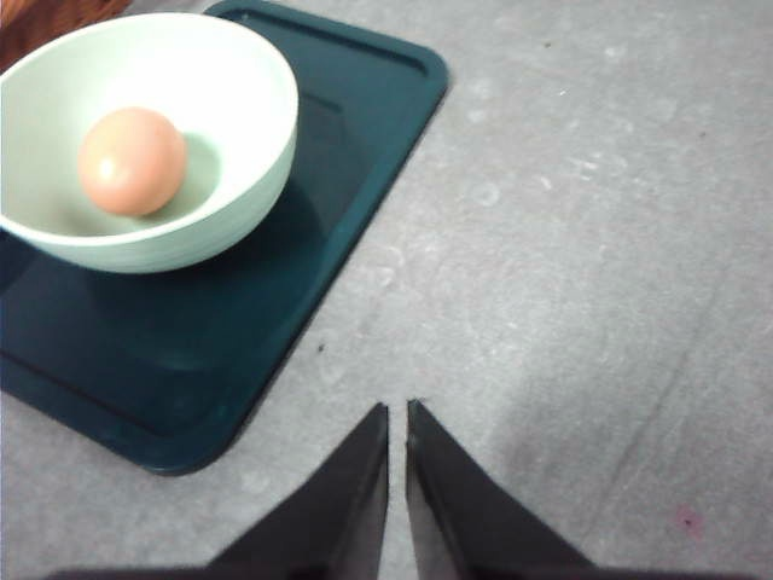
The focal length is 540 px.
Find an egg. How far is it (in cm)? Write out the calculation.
Position in the image: (133, 154)
Opposite edges: (131, 108), (131, 215)
Apparent span = 215 - 108 = 107 px
Physical span: about 4.8 cm
Depth = focal length * physical span / apparent span = 540 * 4.8 / 107 = 24.2 cm
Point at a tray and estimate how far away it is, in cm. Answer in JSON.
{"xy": [153, 363], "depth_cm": 23.3}
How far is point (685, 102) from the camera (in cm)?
31.7
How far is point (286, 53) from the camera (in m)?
0.33
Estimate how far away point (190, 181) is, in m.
0.27
